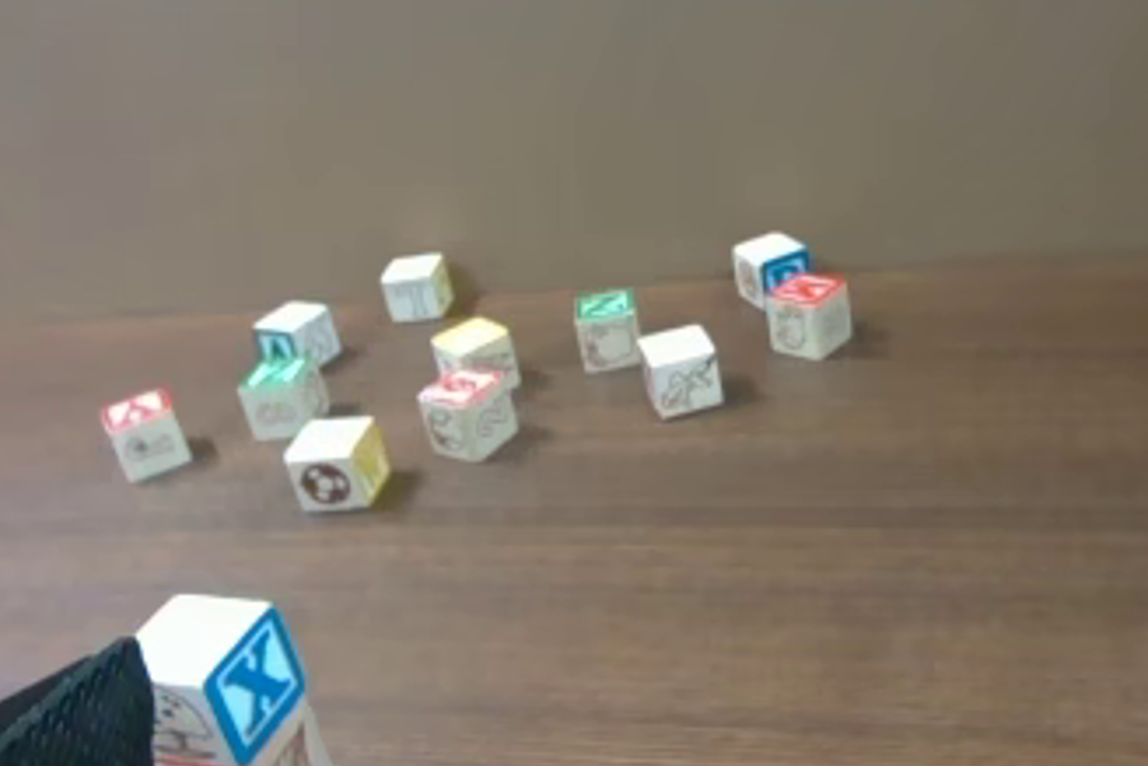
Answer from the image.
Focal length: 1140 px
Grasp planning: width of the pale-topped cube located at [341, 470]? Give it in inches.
1.6 in
